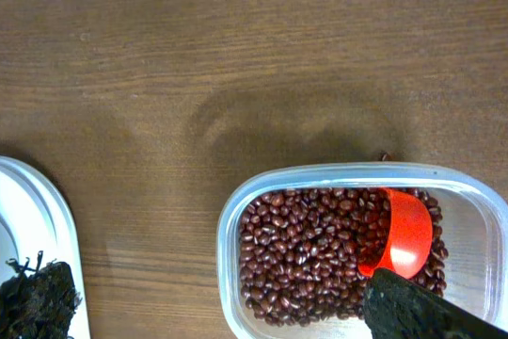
Relative to the bowl at pixel 481,235, the gripper is on the left.
Side of the gripper the scoop at pixel 403,259 is on (as seen in the image): right
